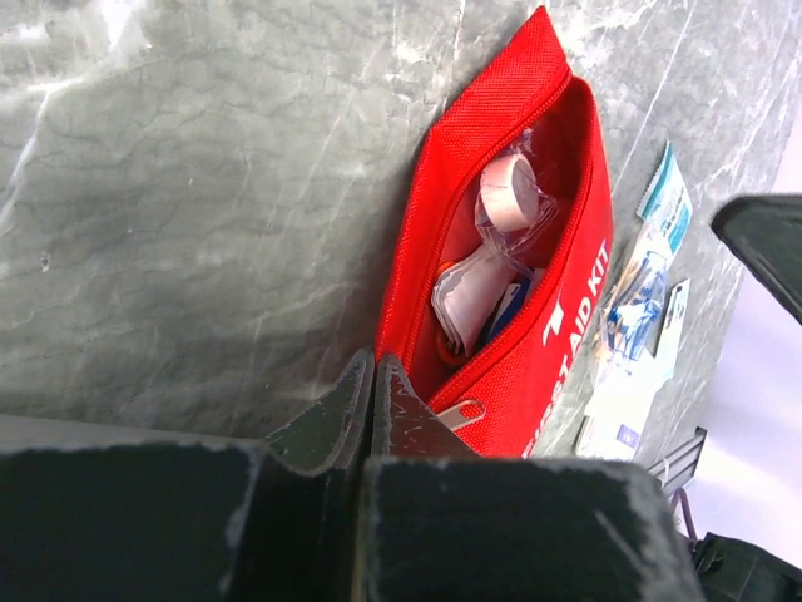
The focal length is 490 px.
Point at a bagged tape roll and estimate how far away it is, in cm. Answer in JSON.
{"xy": [508, 187], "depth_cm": 19.5}
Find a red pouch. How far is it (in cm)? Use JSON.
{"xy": [514, 379], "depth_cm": 16.4}
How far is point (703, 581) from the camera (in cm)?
40.9
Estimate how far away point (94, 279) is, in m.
0.124
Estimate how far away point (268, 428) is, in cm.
17.4
